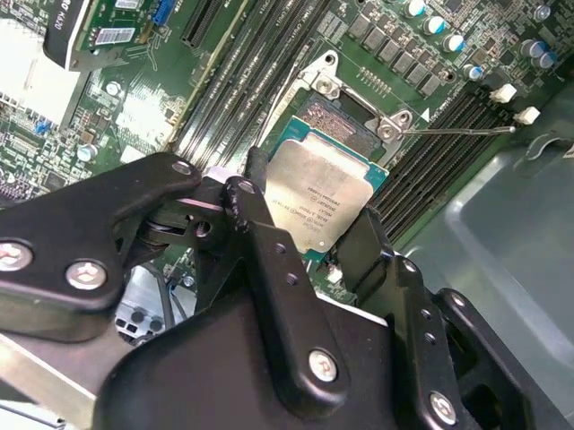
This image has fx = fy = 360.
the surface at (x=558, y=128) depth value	19.6 cm.
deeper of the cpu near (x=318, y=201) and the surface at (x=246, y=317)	The cpu near (x=318, y=201).
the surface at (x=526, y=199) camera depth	19.4 cm.
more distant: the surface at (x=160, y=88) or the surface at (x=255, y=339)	The surface at (x=160, y=88).
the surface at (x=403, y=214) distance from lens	24.3 cm.
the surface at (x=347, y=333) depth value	8.1 cm.
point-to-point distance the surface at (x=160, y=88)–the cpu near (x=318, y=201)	12.7 cm.
